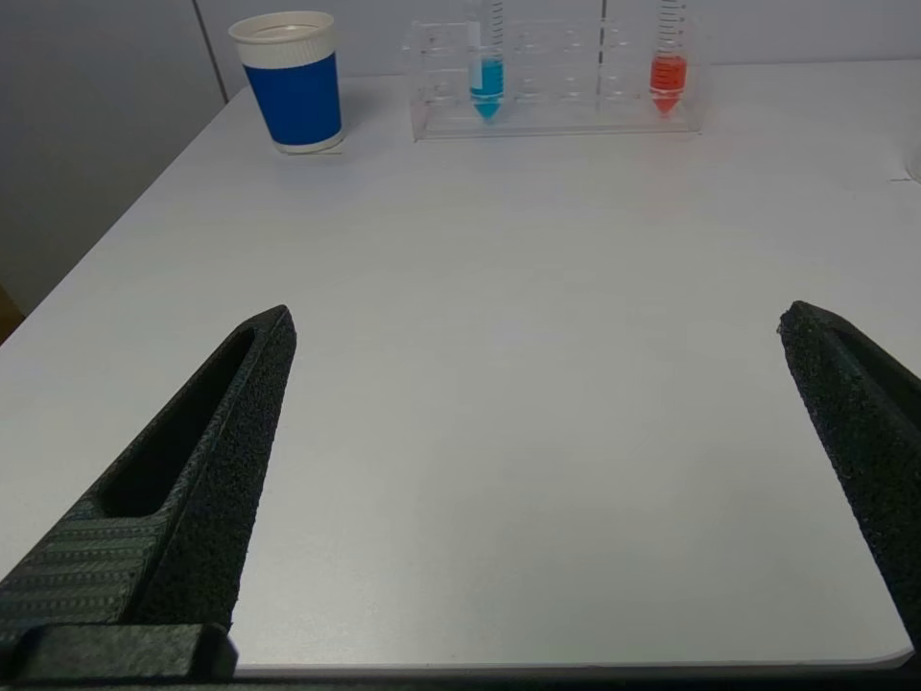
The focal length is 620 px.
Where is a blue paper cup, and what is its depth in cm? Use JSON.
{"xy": [287, 41], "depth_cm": 45.1}
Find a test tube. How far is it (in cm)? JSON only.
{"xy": [484, 92], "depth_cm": 51.7}
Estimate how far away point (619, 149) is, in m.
0.503
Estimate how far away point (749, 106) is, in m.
0.558
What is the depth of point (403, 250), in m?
0.401
